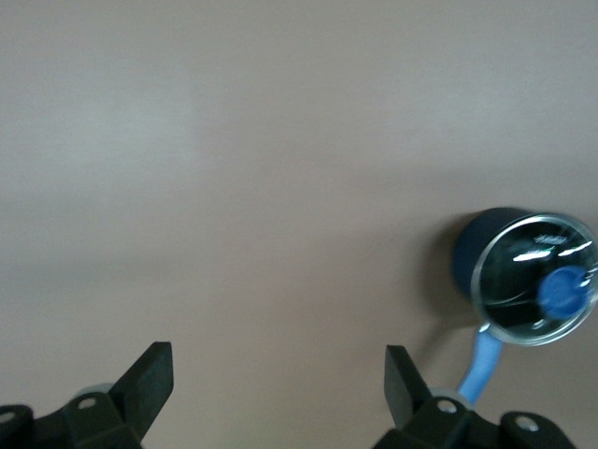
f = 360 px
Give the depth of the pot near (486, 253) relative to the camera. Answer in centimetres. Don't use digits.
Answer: Forty-five centimetres.
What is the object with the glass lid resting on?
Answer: a plain pale surface
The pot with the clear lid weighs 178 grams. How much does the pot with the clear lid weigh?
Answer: The pot with the clear lid weighs 178 grams.
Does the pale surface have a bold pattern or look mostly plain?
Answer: mostly plain
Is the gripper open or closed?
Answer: open
